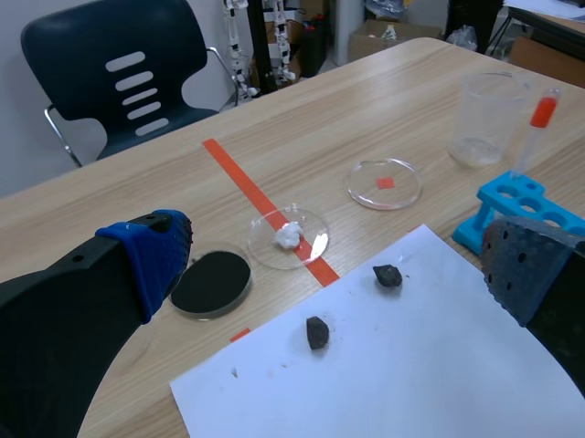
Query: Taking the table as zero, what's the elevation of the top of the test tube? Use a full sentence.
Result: Measured up from the table, the highest point of the test tube is at 15.8 centimetres.
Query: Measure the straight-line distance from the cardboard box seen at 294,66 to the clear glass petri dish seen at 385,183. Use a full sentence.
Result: A string stretched from the cardboard box seen at 294,66 to the clear glass petri dish seen at 385,183 would measure 217.1 centimetres.
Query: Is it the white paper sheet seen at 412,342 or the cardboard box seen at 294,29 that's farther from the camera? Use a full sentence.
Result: Measured from the camera, the farther of the white paper sheet seen at 412,342 and the cardboard box seen at 294,29 is the cardboard box.
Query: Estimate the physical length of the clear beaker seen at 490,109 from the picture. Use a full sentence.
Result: The estimated length of the clear beaker seen at 490,109 is 11.9 centimetres.
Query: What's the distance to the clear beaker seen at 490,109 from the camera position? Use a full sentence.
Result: Seen from the camera, the clear beaker seen at 490,109 lies at a depth of 40.2 centimetres.
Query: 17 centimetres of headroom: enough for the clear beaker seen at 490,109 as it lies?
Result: yes
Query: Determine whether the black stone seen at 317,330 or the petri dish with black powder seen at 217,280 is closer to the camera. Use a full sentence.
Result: Of the black stone seen at 317,330 and the petri dish with black powder seen at 217,280, the lower depth value goes to the black stone.
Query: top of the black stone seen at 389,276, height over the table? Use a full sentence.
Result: Measured up from the table, the highest point of the black stone seen at 389,276 is at 1.8 centimetres.
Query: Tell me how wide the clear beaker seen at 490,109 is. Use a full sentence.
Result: The clear beaker seen at 490,109 is roughly 6.8 centimetres across.
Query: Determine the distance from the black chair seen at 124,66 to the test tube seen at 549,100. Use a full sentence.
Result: The distance separating the black chair seen at 124,66 and the test tube seen at 549,100 is roughly 106.5 centimetres.
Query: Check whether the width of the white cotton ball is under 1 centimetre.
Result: no
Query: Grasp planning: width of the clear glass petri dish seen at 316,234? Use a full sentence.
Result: The width of the clear glass petri dish seen at 316,234 is 9.3 centimetres.
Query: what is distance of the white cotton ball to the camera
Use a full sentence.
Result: The camera's distance to the white cotton ball comes out to 38.9 centimetres.
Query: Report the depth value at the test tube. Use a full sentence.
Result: Seen from the camera, the test tube lies at a depth of 26.9 centimetres.
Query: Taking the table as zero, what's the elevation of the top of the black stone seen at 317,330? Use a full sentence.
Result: The top of the black stone seen at 317,330 is 2.1 centimetres above the table.
